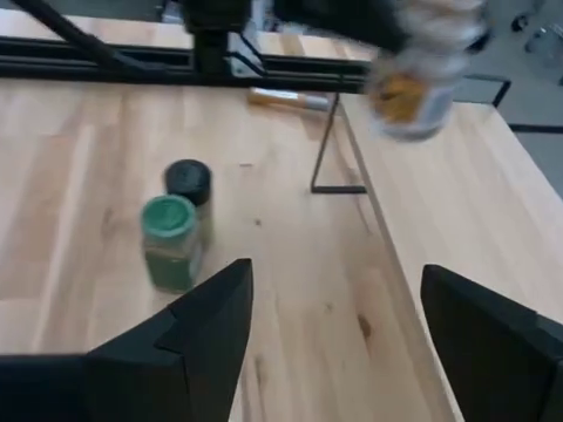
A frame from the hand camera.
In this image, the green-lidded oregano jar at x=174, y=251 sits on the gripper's left.
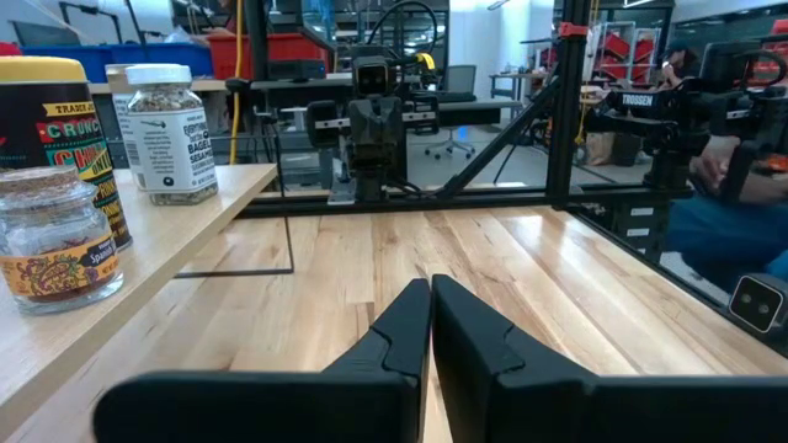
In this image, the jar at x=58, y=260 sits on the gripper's left.
